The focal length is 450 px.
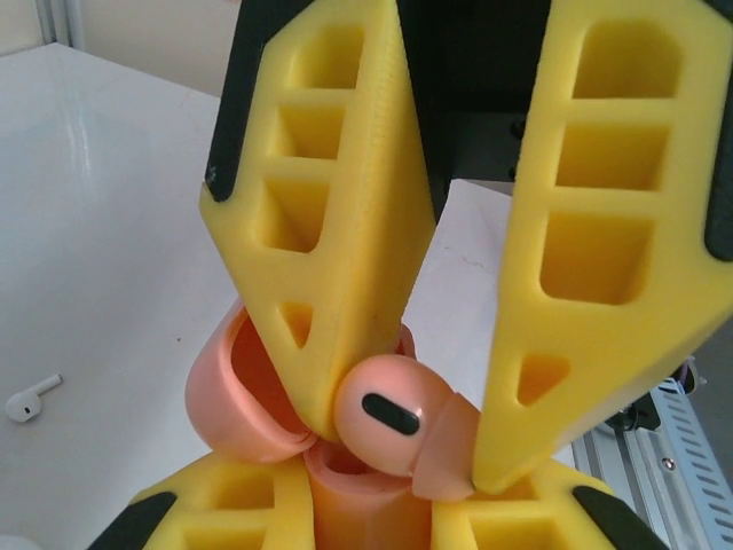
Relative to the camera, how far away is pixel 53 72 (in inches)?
22.12

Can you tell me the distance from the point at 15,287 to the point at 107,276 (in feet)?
0.19

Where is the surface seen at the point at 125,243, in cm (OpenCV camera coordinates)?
(-20.2, -2.6, 37.5)

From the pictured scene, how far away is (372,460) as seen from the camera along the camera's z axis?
0.06 meters

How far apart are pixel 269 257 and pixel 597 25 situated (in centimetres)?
5.0

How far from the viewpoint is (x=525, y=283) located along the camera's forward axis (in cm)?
5.0

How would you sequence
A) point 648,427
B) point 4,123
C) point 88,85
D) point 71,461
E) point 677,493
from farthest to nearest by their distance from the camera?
point 88,85, point 4,123, point 648,427, point 677,493, point 71,461

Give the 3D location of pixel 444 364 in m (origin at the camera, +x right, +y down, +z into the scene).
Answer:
(0.063, 0.074, 0.366)

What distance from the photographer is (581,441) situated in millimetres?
344

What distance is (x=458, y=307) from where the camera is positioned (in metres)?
0.42

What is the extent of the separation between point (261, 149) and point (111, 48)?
78.3 centimetres

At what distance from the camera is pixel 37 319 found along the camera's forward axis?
0.985 feet

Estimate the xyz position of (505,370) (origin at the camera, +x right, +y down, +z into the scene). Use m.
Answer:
(0.015, 0.011, 0.050)

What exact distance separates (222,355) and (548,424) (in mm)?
42

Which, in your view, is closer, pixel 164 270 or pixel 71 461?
pixel 71 461

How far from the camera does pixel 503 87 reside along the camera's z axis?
0.311 ft

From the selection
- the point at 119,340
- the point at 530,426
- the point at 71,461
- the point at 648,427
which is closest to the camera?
the point at 530,426

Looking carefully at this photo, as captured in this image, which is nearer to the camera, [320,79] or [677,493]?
[320,79]

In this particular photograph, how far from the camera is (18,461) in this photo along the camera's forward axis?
236 mm

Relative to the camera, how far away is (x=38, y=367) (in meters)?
0.28

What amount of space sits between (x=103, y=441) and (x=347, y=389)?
0.847 ft

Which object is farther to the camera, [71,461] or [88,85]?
[88,85]

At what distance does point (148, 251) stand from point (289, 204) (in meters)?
0.35
